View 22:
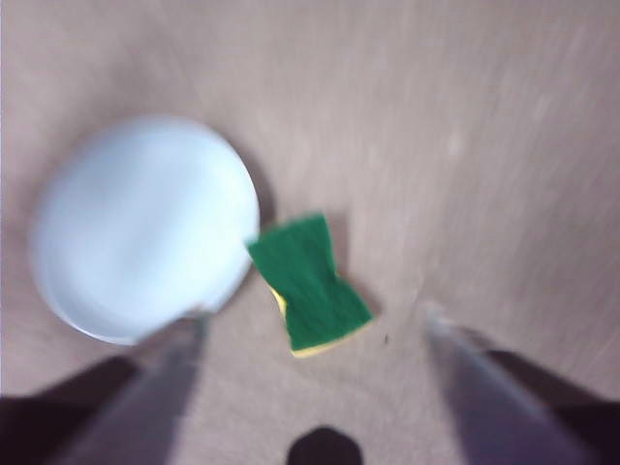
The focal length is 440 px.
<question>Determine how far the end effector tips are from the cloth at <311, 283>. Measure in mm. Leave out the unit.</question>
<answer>197</answer>
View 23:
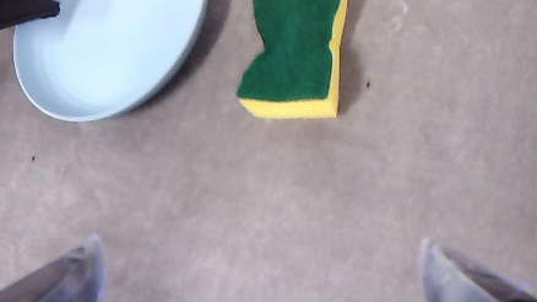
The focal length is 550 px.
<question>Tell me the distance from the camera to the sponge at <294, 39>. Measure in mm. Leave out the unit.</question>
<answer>364</answer>
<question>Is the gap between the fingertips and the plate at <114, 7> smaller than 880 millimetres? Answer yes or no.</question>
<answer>yes</answer>
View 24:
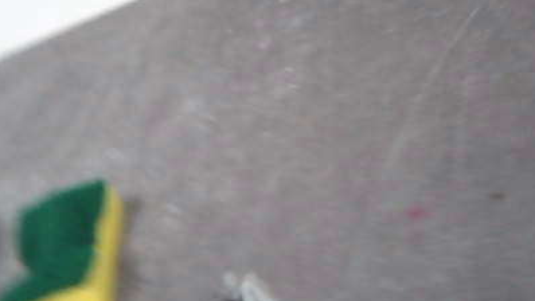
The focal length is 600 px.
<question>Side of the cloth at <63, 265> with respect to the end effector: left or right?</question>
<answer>left</answer>
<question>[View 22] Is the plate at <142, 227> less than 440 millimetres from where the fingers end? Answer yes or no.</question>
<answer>yes</answer>
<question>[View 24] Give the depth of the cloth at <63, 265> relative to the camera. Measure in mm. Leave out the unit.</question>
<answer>338</answer>
